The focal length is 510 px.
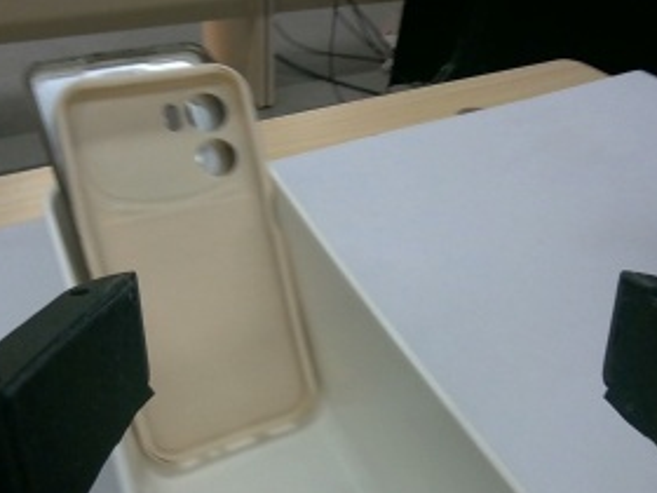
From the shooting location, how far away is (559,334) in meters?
0.306

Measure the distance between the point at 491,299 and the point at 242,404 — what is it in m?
0.171

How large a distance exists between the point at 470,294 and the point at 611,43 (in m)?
1.115

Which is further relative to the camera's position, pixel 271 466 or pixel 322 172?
pixel 322 172

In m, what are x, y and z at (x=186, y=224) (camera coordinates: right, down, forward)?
(-0.066, -0.010, 0.239)

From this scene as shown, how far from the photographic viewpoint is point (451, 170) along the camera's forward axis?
1.416 ft

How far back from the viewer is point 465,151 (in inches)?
17.89

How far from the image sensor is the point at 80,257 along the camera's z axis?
0.733 feet

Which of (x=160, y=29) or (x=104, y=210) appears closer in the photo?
(x=104, y=210)

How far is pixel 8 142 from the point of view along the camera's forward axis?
1675 millimetres

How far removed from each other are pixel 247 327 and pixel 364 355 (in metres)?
0.075

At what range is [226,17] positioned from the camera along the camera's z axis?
63.46 inches

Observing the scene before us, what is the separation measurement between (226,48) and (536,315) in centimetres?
190.8

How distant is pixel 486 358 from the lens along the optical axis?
0.949 feet

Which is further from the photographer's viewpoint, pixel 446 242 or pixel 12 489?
pixel 446 242

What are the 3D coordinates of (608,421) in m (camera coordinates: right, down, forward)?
(0.148, 0.092, 0.263)

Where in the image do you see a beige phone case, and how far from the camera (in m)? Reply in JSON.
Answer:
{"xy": [181, 287], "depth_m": 0.240}

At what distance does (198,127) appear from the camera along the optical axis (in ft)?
0.786
